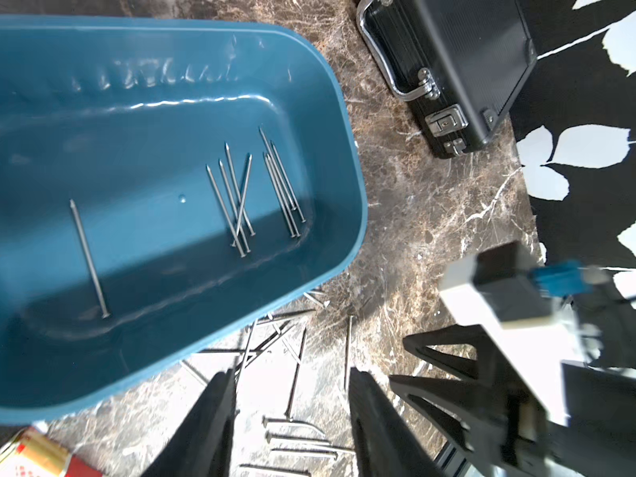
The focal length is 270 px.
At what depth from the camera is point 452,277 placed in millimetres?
170

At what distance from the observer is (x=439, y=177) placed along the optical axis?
1.243ft

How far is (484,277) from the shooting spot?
0.153 meters

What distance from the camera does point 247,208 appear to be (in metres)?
0.225

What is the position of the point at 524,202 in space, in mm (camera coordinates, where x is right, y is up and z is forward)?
(368, 61, 517)

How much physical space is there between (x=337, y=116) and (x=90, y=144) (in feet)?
0.578

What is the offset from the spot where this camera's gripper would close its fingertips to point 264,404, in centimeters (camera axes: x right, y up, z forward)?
(-3.9, -8.9, 13.9)

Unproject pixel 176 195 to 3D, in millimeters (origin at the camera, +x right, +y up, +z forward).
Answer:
(-108, 31, 194)

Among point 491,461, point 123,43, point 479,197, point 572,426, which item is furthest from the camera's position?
point 479,197

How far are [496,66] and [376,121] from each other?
6.36 inches

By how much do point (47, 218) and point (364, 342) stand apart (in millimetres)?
290

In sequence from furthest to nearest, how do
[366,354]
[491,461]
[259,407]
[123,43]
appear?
[366,354] → [259,407] → [491,461] → [123,43]

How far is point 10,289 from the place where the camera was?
142 millimetres

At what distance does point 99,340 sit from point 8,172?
0.109 metres

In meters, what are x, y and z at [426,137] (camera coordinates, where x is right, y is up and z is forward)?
(0.141, 0.125, 0.364)

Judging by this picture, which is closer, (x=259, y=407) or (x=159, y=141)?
(x=159, y=141)

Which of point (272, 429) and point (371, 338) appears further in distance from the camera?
point (371, 338)

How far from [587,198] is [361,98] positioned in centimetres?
50.8

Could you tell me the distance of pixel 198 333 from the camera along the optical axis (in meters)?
0.152

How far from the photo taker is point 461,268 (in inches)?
6.70

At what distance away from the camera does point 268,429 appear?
237 millimetres

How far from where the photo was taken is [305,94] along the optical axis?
0.224 meters

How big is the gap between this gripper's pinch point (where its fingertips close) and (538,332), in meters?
0.132

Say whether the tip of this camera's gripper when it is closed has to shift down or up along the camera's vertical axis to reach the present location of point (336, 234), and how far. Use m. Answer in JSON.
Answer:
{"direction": "up", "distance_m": 0.051}

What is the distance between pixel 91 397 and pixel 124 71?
169 millimetres

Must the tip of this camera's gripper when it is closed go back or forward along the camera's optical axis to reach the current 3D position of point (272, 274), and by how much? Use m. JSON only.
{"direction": "forward", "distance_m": 0.116}

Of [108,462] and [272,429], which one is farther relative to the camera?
[272,429]
